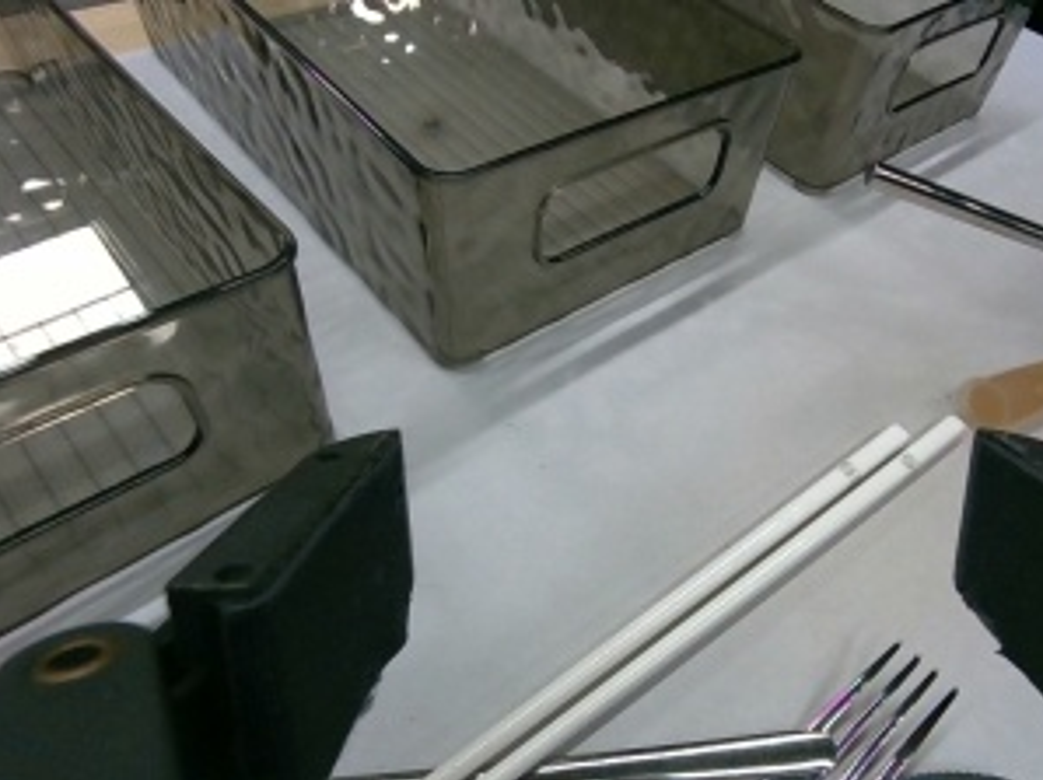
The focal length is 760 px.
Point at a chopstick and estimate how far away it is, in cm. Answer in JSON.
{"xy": [841, 498], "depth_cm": 24.3}
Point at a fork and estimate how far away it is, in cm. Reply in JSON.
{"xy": [869, 760], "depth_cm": 19.2}
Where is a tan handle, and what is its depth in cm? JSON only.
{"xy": [1006, 400], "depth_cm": 27.0}
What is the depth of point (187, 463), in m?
0.19
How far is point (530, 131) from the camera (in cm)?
34.8
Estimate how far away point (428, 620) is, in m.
0.20
